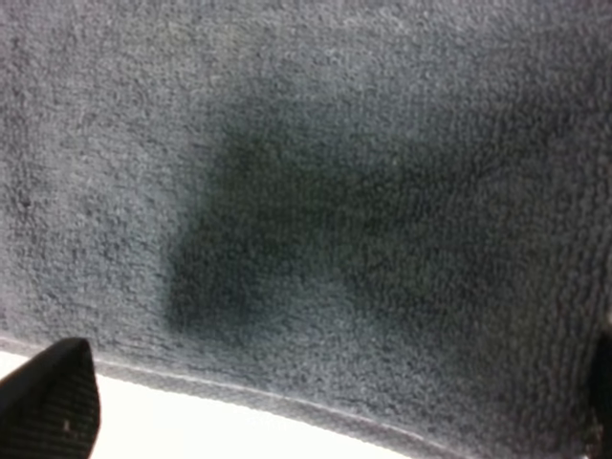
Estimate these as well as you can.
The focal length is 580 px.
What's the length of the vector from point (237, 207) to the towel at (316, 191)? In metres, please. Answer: roughly 0.019 metres
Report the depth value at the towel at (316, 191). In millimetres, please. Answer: roughly 124 millimetres
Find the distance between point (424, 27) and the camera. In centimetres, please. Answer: roughly 11.6 centimetres
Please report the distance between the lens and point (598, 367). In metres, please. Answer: roughly 0.111 metres
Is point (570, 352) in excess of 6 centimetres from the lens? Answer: yes
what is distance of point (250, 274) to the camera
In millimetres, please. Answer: roughly 130 millimetres
